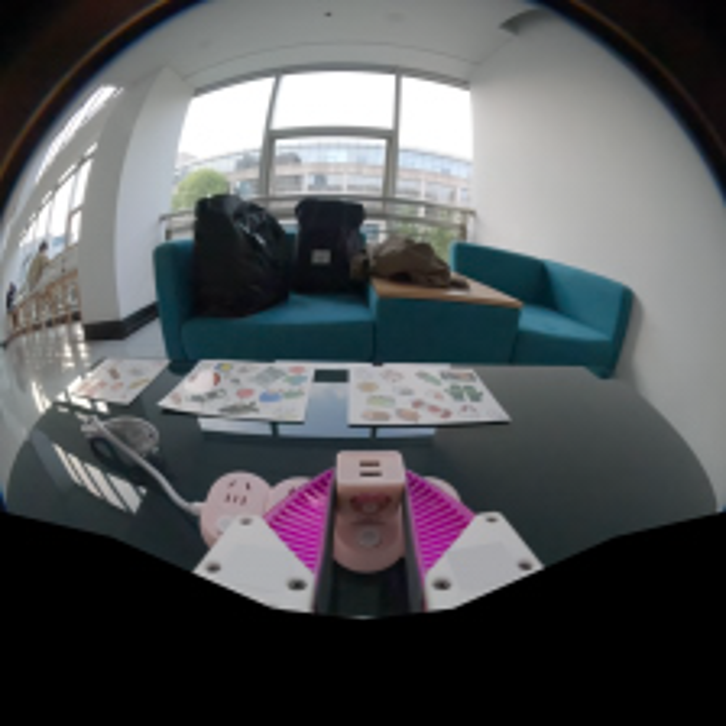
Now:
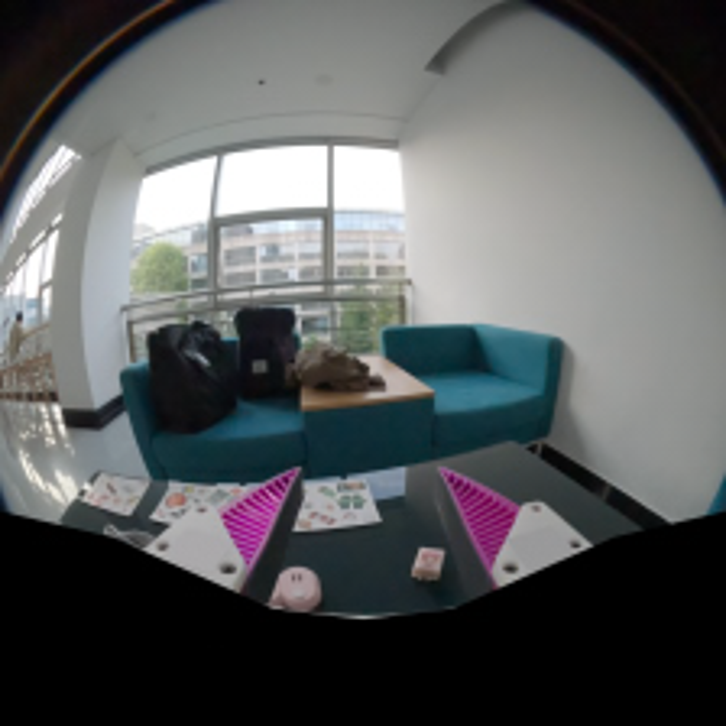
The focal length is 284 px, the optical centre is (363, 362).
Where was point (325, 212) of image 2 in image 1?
[390, 133]
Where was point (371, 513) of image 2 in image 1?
[494, 409]
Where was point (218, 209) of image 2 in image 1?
[275, 122]
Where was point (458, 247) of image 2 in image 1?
[532, 184]
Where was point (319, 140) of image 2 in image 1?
[387, 70]
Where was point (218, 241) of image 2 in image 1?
[273, 153]
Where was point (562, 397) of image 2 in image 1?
[626, 350]
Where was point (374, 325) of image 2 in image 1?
hidden
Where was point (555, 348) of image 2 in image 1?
[627, 299]
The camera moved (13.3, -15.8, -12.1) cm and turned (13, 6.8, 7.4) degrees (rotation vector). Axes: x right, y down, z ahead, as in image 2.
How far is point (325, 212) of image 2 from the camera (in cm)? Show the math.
In image 1: (390, 133)
Lens distortion: too large to triangulate
Depth by eye ≈ 285.5 cm
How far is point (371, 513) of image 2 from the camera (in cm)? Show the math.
In image 1: (494, 409)
Lens distortion: too large to triangulate
Depth by eye ≈ 47.4 cm
